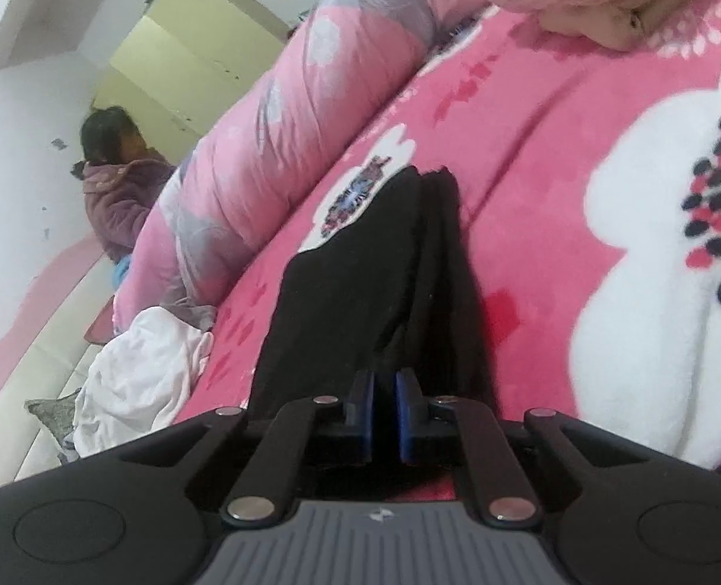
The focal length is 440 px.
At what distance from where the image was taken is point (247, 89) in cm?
217.0

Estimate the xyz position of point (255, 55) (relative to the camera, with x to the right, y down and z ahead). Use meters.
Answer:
(-0.572, -1.250, 2.063)

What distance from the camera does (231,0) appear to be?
6.245 feet

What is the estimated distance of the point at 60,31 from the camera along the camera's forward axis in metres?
2.258

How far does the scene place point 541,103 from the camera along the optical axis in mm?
307

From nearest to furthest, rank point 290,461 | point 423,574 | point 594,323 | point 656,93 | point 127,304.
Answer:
1. point 423,574
2. point 290,461
3. point 594,323
4. point 656,93
5. point 127,304

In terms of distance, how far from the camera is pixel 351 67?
729 mm

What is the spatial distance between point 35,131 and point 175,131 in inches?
33.68

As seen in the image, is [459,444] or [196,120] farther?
[196,120]

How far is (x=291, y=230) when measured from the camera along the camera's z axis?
30.25 inches

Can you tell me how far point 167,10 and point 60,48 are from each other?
3.943ft

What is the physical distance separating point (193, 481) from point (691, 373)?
13.9 centimetres

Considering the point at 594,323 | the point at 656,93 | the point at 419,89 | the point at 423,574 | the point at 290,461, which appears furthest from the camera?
the point at 419,89

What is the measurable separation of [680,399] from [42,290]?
1.949 m

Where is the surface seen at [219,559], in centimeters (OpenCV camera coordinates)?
(-1.9, 3.5, 4.8)

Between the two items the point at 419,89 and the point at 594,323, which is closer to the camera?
the point at 594,323

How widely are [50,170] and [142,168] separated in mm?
1180

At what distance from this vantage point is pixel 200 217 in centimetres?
83.1

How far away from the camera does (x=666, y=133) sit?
0.172 m

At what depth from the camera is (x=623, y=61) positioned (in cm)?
24.5

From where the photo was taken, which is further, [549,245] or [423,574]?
[549,245]

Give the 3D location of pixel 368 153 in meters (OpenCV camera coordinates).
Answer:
(0.012, -0.217, 0.668)

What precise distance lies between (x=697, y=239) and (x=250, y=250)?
0.826 metres
